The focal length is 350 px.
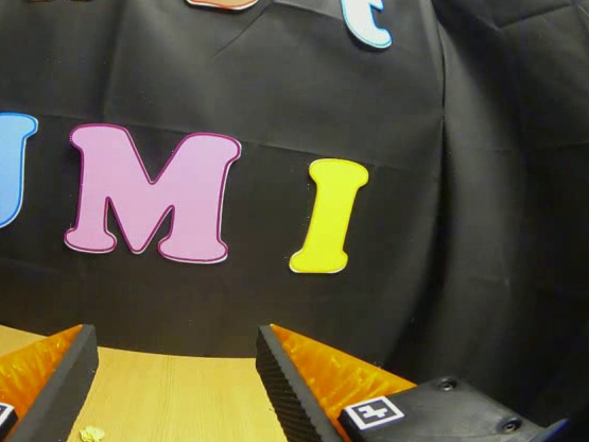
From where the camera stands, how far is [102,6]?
0.545m

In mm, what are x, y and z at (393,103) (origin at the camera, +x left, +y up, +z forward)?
(-285, 331, 839)

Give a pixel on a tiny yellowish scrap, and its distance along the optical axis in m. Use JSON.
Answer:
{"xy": [91, 434], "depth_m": 0.404}

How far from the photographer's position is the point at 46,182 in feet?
1.867

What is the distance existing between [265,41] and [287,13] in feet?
0.407

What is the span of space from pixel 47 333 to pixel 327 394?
86.2 cm

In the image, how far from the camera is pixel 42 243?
0.594m

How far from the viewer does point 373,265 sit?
0.878 meters

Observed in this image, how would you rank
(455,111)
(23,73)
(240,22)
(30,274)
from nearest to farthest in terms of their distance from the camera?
1. (23,73)
2. (30,274)
3. (240,22)
4. (455,111)

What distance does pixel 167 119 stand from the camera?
64.3cm

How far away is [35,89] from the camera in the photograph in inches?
20.48

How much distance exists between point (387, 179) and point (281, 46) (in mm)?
449

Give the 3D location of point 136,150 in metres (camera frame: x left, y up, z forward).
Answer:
(0.320, 0.165, 0.627)

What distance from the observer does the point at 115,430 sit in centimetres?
44.0

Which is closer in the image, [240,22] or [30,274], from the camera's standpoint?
[30,274]

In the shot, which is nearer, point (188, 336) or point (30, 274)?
point (30, 274)

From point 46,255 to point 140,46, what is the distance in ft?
1.927

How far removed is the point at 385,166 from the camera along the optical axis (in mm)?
847
